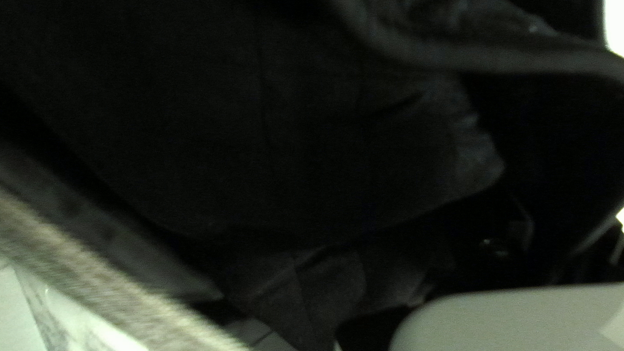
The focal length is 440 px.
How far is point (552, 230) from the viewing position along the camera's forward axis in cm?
12.9

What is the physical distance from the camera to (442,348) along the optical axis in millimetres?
66

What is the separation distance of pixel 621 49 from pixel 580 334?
0.488 metres

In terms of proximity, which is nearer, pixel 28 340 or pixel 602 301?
pixel 602 301

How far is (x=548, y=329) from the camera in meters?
0.067

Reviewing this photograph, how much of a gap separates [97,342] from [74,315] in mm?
19

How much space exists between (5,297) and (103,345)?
5.1 centimetres

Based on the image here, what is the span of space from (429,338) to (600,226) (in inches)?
2.85

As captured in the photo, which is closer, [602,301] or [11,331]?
[602,301]

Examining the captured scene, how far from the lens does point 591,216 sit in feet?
0.377

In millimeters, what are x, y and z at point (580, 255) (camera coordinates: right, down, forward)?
(74, 22, 117)

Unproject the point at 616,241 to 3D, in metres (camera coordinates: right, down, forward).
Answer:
(0.079, 0.017, 0.110)

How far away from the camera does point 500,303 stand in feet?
0.238

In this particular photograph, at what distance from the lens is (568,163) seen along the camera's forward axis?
0.119 meters

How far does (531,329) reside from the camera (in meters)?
0.067

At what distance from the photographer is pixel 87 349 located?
8.94 inches

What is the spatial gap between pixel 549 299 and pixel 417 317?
0.075ft

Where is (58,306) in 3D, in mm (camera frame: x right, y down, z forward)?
(-124, 64, 219)

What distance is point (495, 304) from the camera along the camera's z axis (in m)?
0.072
